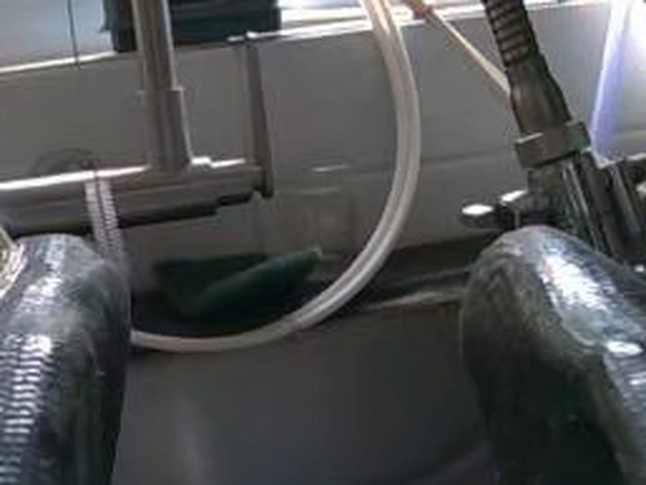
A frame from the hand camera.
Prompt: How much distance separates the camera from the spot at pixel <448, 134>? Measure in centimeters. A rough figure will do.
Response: I'd say 54 cm.

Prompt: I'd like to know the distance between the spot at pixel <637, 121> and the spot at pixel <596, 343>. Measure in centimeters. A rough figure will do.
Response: Just about 49 cm.

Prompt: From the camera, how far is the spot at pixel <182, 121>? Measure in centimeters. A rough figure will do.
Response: Somewhere near 47 cm.

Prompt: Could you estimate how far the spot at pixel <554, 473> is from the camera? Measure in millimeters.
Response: About 79 mm.

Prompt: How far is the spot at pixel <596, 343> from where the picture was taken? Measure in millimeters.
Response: Roughly 76 mm.

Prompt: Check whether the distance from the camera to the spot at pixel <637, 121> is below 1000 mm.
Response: Yes

